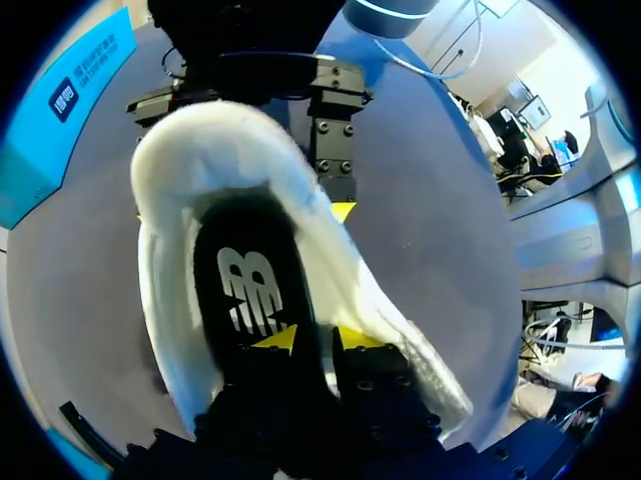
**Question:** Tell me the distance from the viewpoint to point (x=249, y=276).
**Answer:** about 10.3 cm

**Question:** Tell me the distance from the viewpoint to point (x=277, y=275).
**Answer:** about 10.6 cm

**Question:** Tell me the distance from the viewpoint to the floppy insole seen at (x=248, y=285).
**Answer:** about 10.3 cm

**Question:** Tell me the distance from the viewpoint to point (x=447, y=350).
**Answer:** about 17.0 cm

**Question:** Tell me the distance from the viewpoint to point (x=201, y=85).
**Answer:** about 6.8 cm

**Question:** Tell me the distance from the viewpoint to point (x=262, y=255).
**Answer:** about 10.4 cm

